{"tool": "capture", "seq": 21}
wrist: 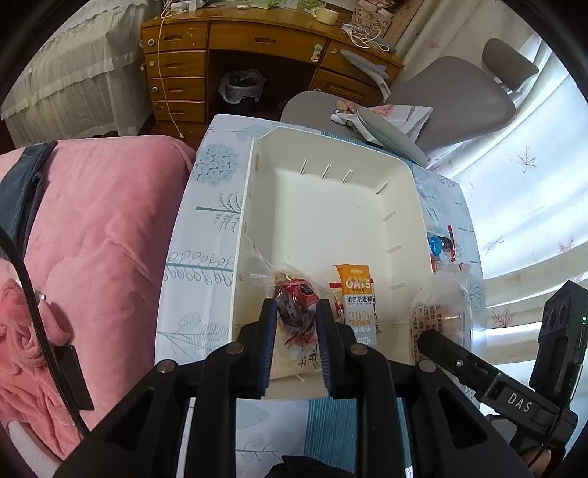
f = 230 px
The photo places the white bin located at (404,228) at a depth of 323 millimeters.
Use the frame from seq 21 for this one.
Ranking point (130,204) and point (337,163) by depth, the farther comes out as point (130,204).
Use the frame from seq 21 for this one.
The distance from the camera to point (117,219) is 376 millimeters.
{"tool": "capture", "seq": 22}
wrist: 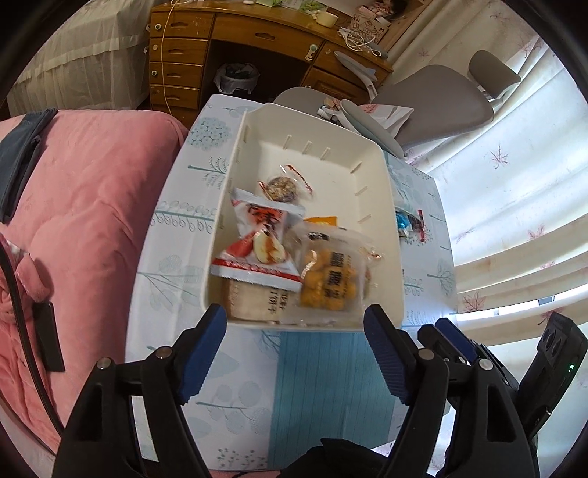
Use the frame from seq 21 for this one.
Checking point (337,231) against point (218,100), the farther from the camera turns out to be point (218,100).
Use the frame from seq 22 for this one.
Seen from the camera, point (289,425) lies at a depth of 252 millimeters.
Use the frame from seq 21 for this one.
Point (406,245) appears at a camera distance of 316 millimeters.
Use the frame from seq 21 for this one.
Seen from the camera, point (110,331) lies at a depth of 315 millimeters.
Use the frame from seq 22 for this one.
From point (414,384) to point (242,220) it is 219 millimeters.
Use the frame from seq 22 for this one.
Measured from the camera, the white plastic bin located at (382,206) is 346 millimeters away.
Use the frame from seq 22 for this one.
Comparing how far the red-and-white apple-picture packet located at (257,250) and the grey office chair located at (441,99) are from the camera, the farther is the grey office chair.
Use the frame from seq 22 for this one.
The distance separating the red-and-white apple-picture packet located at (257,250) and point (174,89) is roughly 1270 millimeters.
